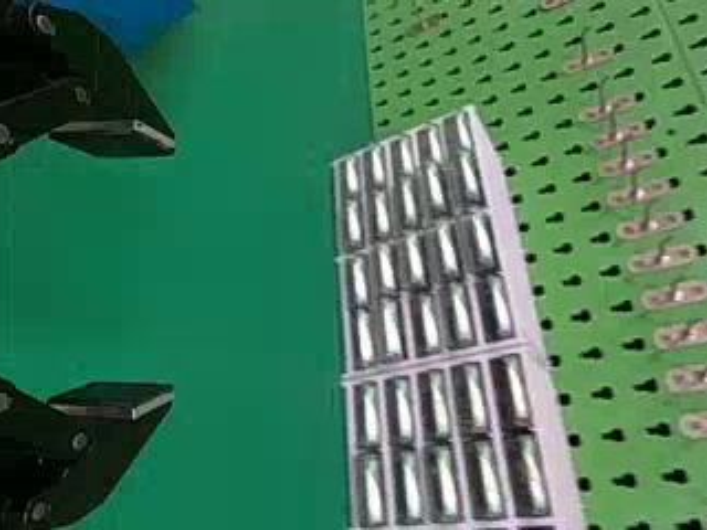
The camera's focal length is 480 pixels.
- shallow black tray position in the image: No shallow black tray visible.
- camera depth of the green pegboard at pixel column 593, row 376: 22.6 in.
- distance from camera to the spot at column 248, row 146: 21.4 in.
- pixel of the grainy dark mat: Grainy dark mat not visible.
